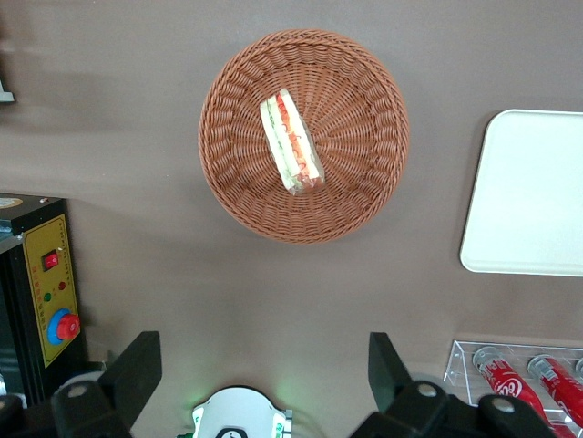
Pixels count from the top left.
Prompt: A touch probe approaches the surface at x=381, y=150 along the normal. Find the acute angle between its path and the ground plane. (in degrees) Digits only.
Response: 32

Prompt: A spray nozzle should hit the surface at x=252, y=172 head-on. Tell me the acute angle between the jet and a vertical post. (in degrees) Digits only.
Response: 1

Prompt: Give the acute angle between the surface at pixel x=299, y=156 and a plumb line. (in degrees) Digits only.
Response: 50

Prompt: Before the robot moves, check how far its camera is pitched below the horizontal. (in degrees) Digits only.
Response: 72

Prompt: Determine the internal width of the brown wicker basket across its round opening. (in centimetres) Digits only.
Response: 27.4

